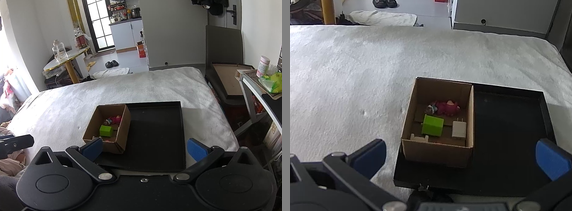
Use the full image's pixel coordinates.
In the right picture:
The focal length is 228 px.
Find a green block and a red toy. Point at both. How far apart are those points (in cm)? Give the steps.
Green block: pixel (433, 125), depth ≈ 55.6 cm
Red toy: pixel (448, 107), depth ≈ 62.4 cm
Gap across the image ≈ 5.1 cm
Depth gap = 62.4 - 55.6 = 6.8 cm
Distance = sqrt(gap across the image^2 + depth gap^2) = sqrt(5.1^2 + 6.8^2) = 8.5 cm
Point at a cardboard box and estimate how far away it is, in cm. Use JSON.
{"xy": [438, 152], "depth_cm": 48.2}
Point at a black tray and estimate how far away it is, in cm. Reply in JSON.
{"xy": [511, 127], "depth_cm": 65.1}
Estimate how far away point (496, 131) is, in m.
0.633
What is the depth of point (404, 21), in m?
2.044
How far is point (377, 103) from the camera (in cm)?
65.2
